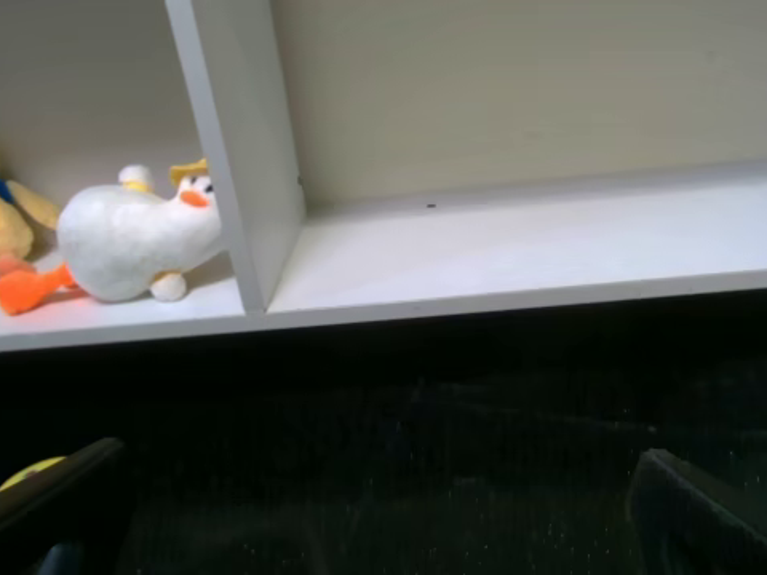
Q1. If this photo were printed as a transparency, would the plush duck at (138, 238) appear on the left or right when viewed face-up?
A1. left

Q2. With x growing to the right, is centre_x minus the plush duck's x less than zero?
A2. no

